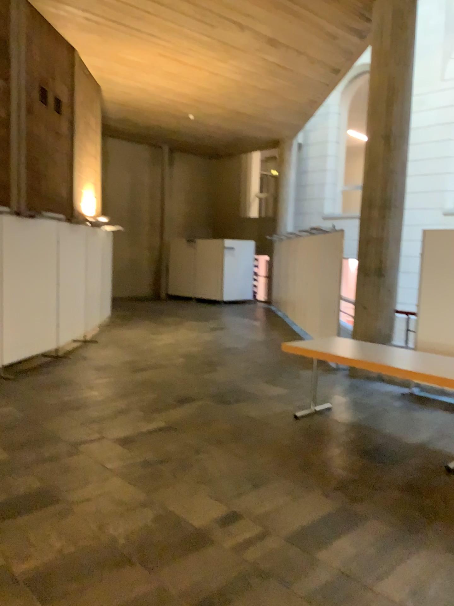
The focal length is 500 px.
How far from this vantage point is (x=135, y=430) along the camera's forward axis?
438 cm

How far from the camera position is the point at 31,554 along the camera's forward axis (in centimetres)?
261

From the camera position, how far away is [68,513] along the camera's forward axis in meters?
3.02

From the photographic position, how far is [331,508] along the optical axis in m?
3.20

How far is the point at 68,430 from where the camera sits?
170 inches

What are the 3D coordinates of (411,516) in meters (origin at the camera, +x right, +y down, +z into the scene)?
(1.16, 1.37, 3.15)

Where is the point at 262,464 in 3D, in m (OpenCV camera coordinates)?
(0.28, 1.27, 3.82)

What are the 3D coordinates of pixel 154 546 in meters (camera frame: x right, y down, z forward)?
(-0.39, 1.35, 2.71)

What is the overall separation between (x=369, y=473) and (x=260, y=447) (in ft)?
2.89

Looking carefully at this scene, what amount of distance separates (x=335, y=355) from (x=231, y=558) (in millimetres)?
2324

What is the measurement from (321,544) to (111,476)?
5.02 feet

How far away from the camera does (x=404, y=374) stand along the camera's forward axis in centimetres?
404

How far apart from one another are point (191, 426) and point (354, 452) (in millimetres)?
1432

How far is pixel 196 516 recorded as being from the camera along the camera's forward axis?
3041 mm

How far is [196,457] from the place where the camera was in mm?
3900

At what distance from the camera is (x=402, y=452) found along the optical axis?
4.20 metres
